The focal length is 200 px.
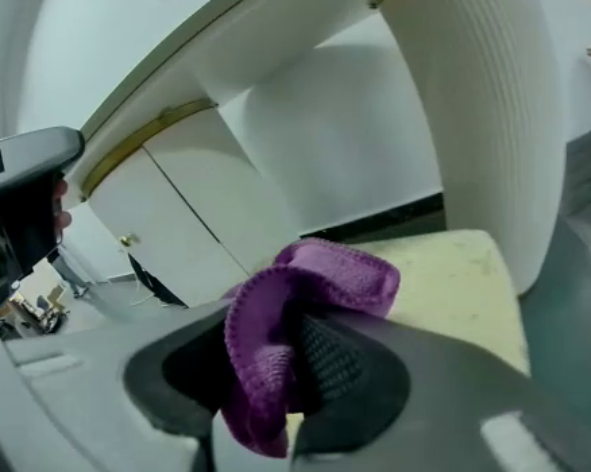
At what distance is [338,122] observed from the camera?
24.01 inches

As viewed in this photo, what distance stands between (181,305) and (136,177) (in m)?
1.10

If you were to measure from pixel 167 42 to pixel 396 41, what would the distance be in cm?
38.2

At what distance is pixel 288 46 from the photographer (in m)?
0.32

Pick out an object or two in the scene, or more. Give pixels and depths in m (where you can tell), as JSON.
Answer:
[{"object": "seat", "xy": [452, 274]}, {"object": "cloth", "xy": [285, 328], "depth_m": 0.103}, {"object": "ribbed white pillar", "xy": [482, 73]}]

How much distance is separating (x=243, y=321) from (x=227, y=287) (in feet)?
1.19

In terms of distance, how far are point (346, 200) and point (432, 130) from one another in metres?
0.46

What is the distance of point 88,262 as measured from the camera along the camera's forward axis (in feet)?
6.50

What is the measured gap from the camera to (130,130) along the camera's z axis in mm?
220

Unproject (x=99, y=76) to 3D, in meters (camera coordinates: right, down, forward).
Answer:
(-0.897, -0.706, 0.493)

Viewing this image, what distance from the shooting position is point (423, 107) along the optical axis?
0.34 meters

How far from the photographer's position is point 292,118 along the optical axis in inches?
24.27

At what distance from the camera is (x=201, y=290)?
41.0 cm

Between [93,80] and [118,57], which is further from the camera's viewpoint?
[93,80]

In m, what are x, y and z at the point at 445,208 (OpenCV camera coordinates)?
(0.387, -0.057, 0.471)

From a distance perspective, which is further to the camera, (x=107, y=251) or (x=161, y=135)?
(x=107, y=251)

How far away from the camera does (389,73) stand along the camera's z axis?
1.603 feet
